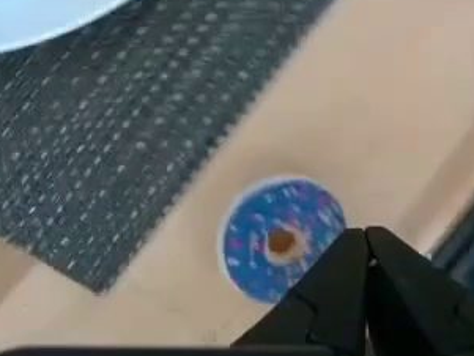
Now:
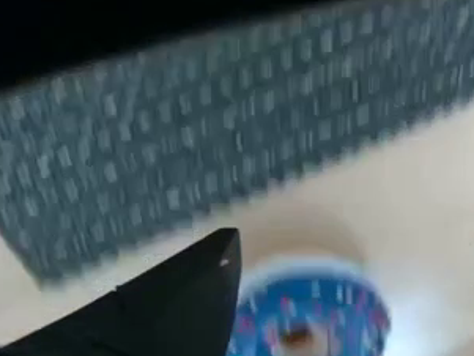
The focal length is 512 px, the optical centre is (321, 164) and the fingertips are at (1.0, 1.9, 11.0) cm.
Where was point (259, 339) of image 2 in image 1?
[253, 252]
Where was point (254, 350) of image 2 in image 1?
[253, 260]
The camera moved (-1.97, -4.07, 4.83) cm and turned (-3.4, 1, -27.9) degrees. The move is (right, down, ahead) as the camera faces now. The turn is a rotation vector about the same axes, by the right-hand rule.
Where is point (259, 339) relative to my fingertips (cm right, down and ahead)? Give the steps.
Same point in image 1: (253, 252)
Lens distortion: small
Without the rotation = (253, 252) rotated by (3.4, -1, 27.9) degrees = (219, 179)
Parallax in y = 179 − 339 = -160 px
Pixels from centre = 179 − 164 = 15 px
Depth = (focal length × move down − pixels from centre × move ahead) / parallax = (512 × (-4.07) − 15 × 4.83) / (-160) = (-2083.84 − 72.45) / (-160) = -2156.29 / (-160) = 13.5 cm
Right of the camera = (x − centre x) × depth / focal length = (259 − 321) × 13.5 / 512 = -1.6 cm
Down from the camera = (y − centre y) × depth / focal length = (339 − 164) × 13.5 / 512 = 4.6 cm
Offset = (right, down, depth) − fingertips = (-1.6, 4.6, 13.5) − (1.0, 1.9, 11.0) = (-2.6, 2.7, 2.5) cm
Between the fingers? no
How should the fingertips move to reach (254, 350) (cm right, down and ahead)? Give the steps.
Same point in image 1: (253, 260)
Lens distortion: small
Without the rotation = (253, 260) rotated by (3.4, -1, 27.9) degrees = (215, 186)
Parallax in y = 186 − 350 = -164 px
Pixels from centre = 186 − 164 = 22 px
Depth = (focal length × move down − pixels from centre × move ahead) / parallax = (512 × (-4.07) − 22 × 4.83) / (-164) = (-2083.84 − 106.26) / (-164) = -2190.1 / (-164) = 13.4 cm
Right of the camera = (x − centre x) × depth / focal length = (254 − 321) × 13.4 / 512 = -1.8 cm
Down from the camera = (y − centre y) × depth / focal length = (350 − 164) × 13.4 / 512 = 4.9 cm
Offset = (right, down, depth) − fingertips = (-1.8, 4.9, 13.4) − (1.0, 1.9, 11.0) = (-2.8, 3.0, 2.4) cm
Between the fingers? no
